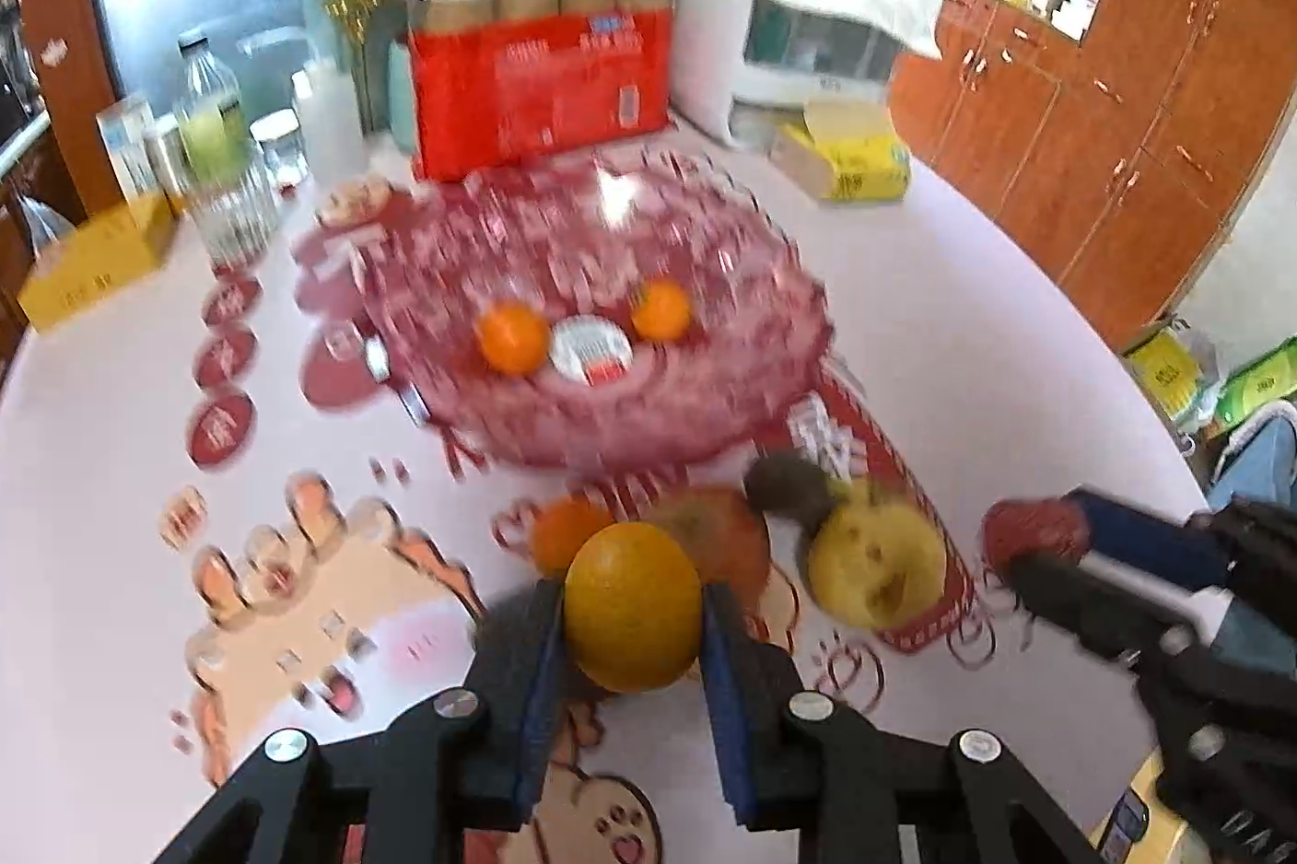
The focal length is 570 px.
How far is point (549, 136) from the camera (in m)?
0.49
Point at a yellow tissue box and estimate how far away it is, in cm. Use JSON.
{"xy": [853, 164], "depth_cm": 49.7}
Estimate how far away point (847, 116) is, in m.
0.50
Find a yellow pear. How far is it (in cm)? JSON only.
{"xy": [881, 578], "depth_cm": 24.2}
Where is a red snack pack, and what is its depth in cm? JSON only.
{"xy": [533, 79], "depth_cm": 43.0}
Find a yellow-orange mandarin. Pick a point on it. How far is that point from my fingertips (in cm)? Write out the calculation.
Where the fingertips would meet: pixel (621, 603), depth ≈ 13.1 cm
Yellow-orange mandarin: pixel (631, 608), depth ≈ 10.8 cm
Forward = object depth - fingertip depth = 10.8 - 13.1 = -2.3 cm
Right of the fingertips ≈ 0.2 cm
Down from the fingertips ≈ -0.5 cm
Total distance = √(forward² + right² + down²) = √((-2.3)² + 0.2² + (-0.5)²) = 2.4 cm
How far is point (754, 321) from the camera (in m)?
0.35
